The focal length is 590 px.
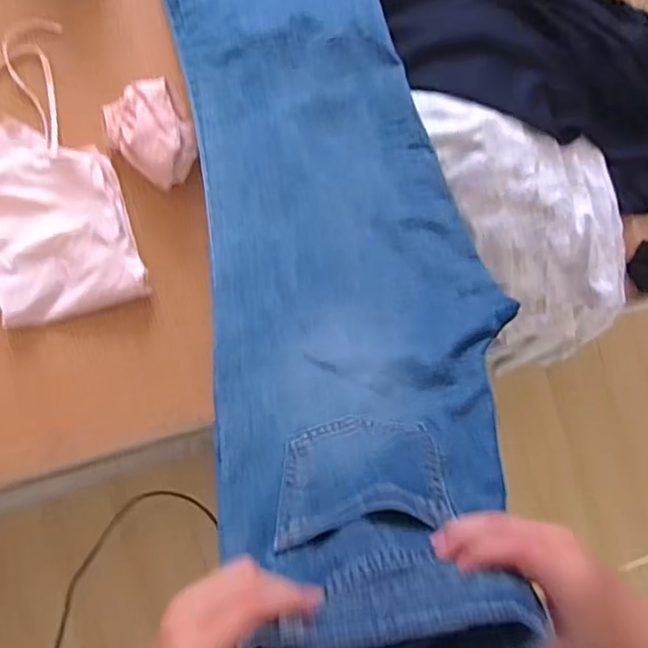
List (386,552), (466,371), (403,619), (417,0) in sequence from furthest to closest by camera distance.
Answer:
(417,0)
(466,371)
(386,552)
(403,619)

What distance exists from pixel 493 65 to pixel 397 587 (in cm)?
67.2

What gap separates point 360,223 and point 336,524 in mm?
357

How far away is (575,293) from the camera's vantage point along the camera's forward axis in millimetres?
846

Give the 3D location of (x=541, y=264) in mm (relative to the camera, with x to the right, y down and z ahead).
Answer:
(302, -83, 817)

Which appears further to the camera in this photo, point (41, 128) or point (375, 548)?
point (41, 128)

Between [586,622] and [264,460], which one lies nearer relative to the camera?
[586,622]

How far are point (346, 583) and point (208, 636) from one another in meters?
0.088

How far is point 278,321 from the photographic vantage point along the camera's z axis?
0.590 meters

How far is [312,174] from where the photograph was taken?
0.700 metres

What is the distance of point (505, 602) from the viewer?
0.294 m

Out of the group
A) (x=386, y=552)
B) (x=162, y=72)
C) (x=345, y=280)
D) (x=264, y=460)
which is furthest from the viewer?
(x=162, y=72)

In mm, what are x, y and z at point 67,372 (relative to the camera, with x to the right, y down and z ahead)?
(-356, 68, 840)

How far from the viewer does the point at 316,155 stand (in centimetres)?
71.1

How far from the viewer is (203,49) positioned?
0.821 meters

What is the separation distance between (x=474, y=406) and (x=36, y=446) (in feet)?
2.080

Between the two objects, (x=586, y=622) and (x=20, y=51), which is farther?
(x=20, y=51)

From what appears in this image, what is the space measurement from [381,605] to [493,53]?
703 millimetres

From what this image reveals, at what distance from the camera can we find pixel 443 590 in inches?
12.40

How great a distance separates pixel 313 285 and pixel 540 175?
378 mm

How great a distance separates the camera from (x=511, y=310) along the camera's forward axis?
56.0cm

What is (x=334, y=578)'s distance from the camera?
362 mm

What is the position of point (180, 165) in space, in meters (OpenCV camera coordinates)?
(-0.198, -0.219, 0.831)
